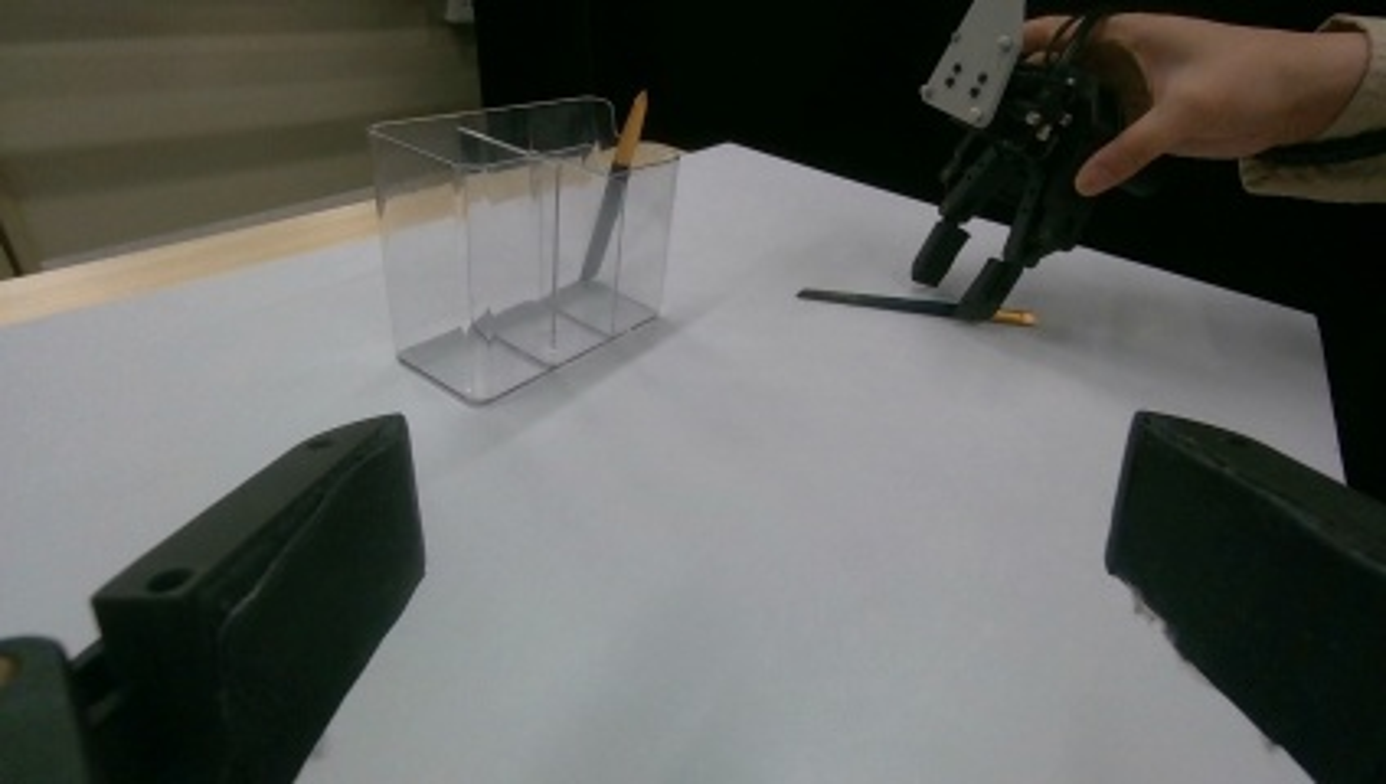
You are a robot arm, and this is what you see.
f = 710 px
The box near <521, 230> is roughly 13cm across.
